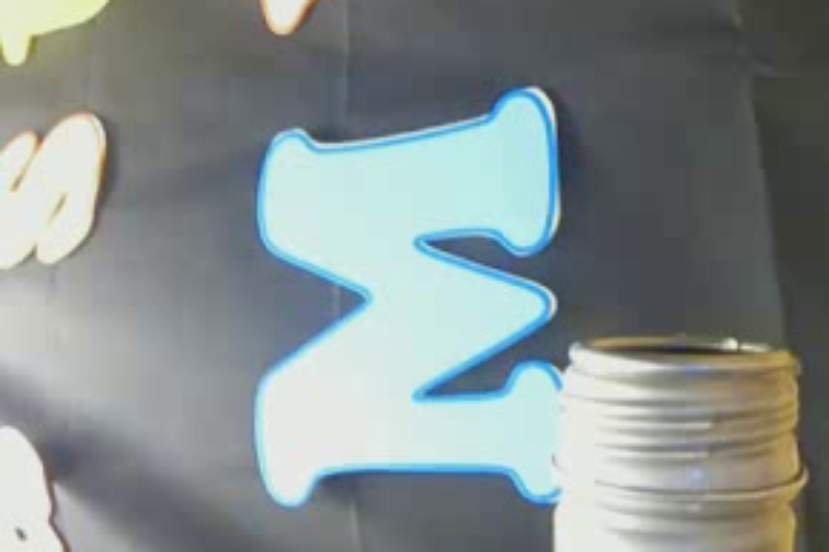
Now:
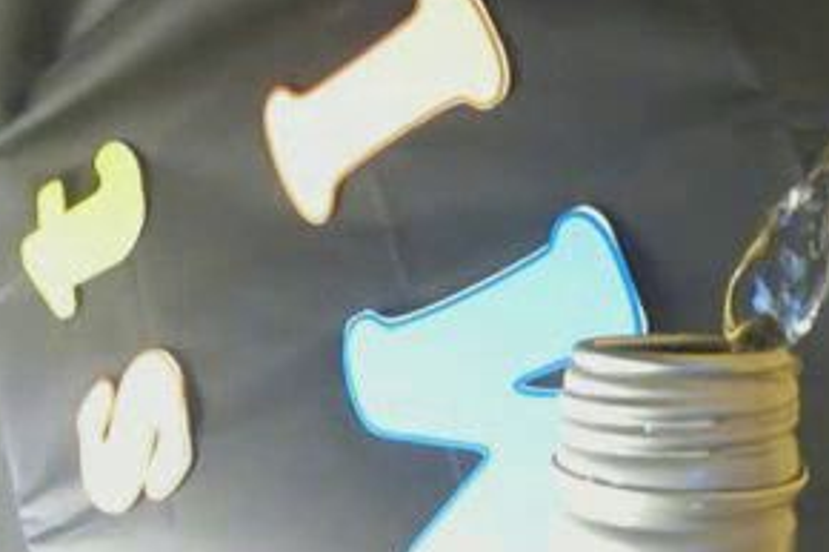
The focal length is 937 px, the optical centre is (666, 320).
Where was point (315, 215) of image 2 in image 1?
[280, 26]
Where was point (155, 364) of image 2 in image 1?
[83, 130]
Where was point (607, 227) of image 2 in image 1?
[551, 115]
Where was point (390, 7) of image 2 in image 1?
out of view
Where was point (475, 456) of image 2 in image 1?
[358, 298]
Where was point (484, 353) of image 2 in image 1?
[399, 202]
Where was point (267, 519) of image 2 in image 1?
[141, 307]
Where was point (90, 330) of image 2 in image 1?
[32, 81]
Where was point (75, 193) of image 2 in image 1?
out of view
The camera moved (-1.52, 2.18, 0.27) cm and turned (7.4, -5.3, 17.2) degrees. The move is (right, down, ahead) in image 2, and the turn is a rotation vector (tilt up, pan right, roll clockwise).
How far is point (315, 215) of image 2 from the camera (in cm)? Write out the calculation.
Match in image 1: (280, 26)
Lens distortion: too large to triangulate
Estimated depth ≈ 84.0 cm
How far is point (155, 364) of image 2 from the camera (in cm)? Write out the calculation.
Match in image 1: (83, 130)
Lens distortion: too large to triangulate
Estimated depth ≈ 92.1 cm
